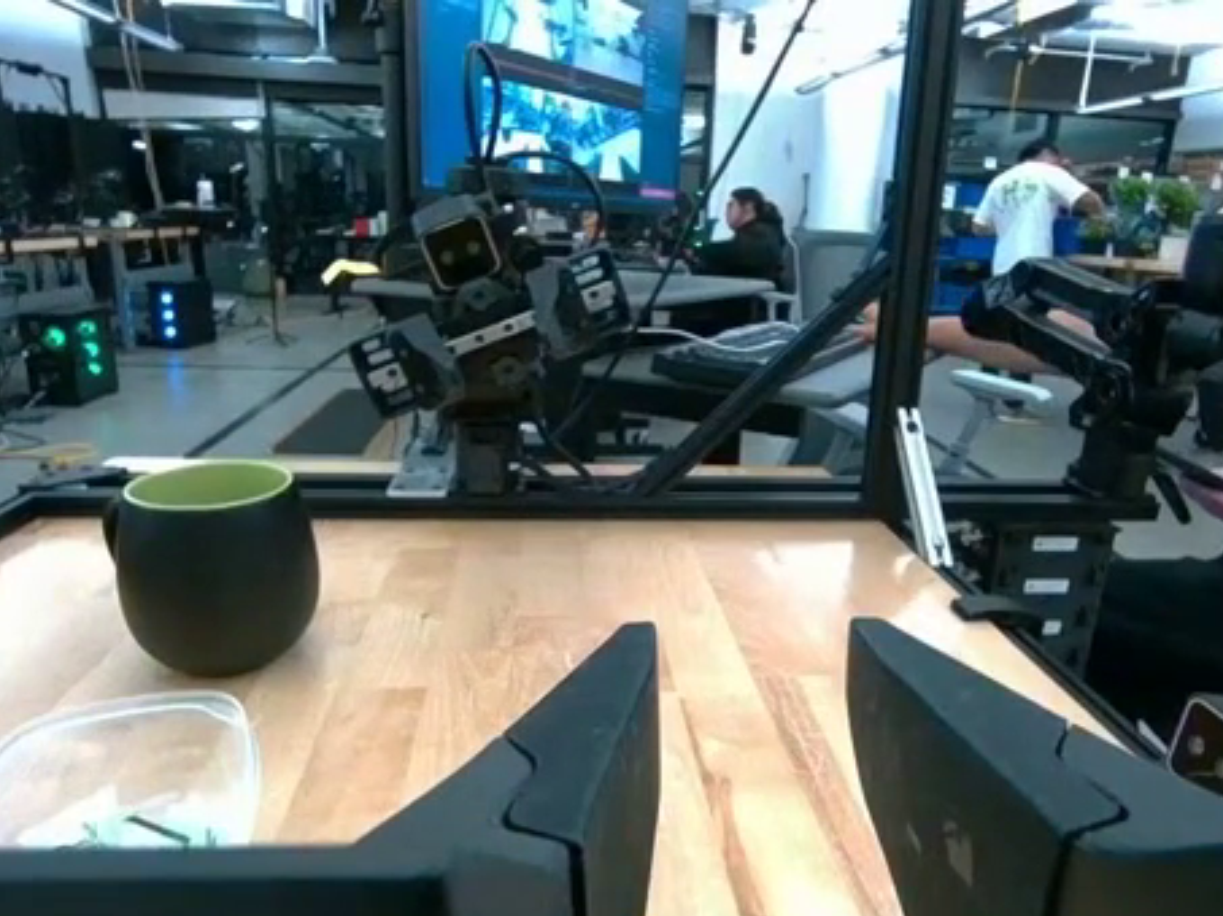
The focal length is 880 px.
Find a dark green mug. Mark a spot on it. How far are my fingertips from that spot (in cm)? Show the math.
Where the fingertips would meet: at (747, 647), depth ≈ 11.0 cm
Dark green mug: at (211, 544), depth ≈ 45.0 cm
Ahead = object depth - fingertip depth = 45.0 - 11.0 = 34.0 cm
Right of the fingertips ≈ -24.5 cm
Down from the fingertips ≈ 0.7 cm
Total distance = sqrt(ahead^2 + right^2 + down^2) = sqrt(34.0^2 + (-24.5)^2 + 0.7^2) = 41.9 cm
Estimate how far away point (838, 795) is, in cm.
41.2
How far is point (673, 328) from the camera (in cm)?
114.6
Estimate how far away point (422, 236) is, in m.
0.556
